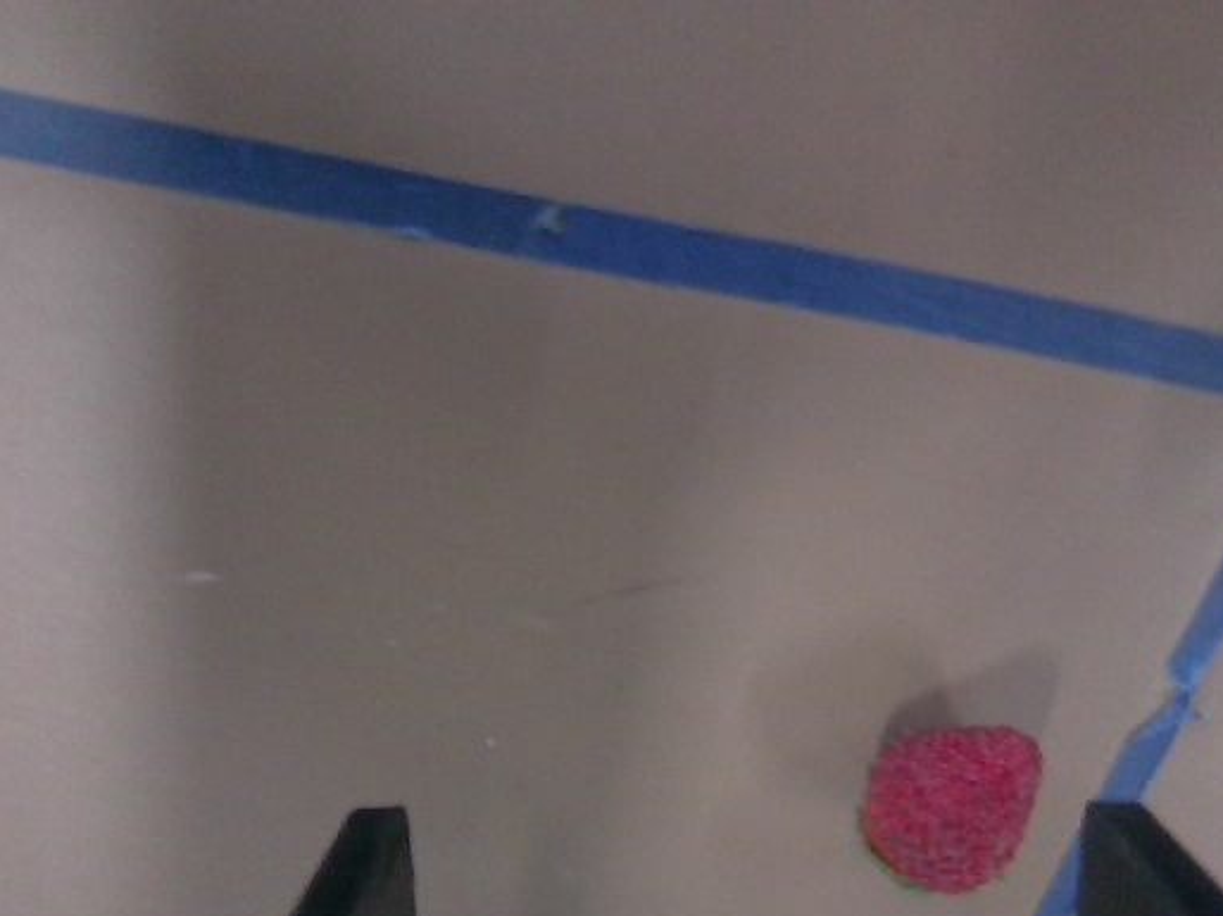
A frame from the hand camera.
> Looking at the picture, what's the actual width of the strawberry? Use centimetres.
roughly 2.9 cm
